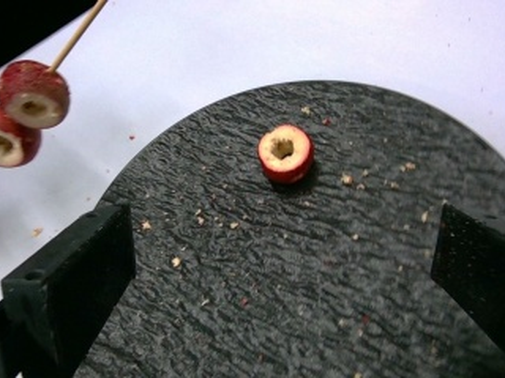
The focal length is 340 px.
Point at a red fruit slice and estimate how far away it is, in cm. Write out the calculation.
Position in the image: (32, 88)
Edges: (19, 122), (47, 66)
Apparent size = √((47 − 19)² + (122 − 66)²) = 63 px
Physical size ≈ 3.0 cm
Distance = focal length × physical size / apparent size = 340 × 3.0 / 63 = 16.2 cm
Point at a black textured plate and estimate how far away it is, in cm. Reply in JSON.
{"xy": [283, 289], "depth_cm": 15.3}
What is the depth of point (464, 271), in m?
0.087
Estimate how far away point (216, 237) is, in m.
0.177
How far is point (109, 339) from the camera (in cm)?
15.3
